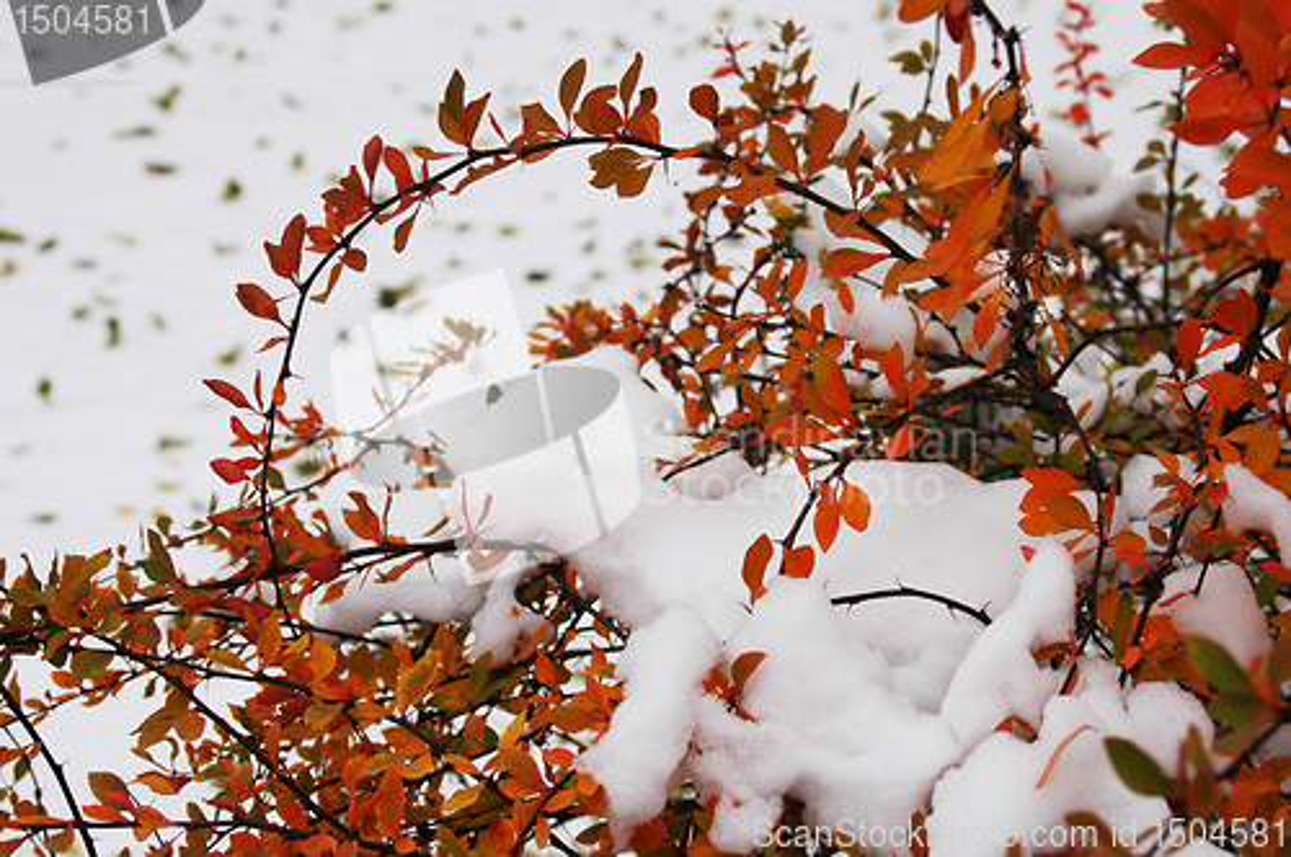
Hey, which is nearer the camera, pixel (693,669) or pixel (512,478)?
=> Pixel (693,669)
distance the curved branch at (912,594) and the clump of snow at (651,716)
=> 14.7 cm
Is it pixel (773,638) or pixel (853,323) that's farther from the camera?
=> Pixel (853,323)
How far from the camera would you say the curved branch at (912,594) is?
=> 44.3 cm
How far off is the clump of snow at (651,716) from whoever took this picture?
=> 38.8 cm
how far apart pixel (853,323) and pixel (512,478)
=> 23.4 cm
